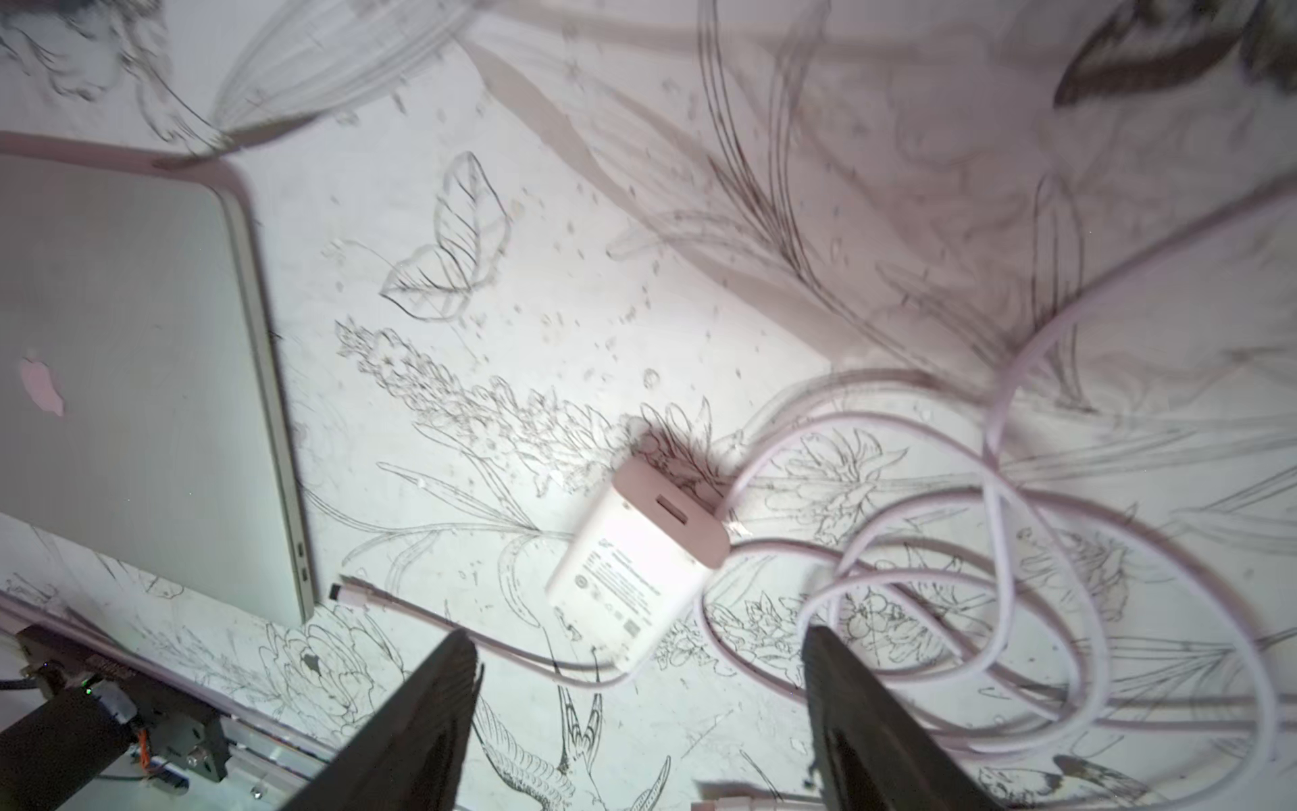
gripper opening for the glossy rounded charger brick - 4 centimetres
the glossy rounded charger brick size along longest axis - 6 centimetres
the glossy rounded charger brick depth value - 15 centimetres
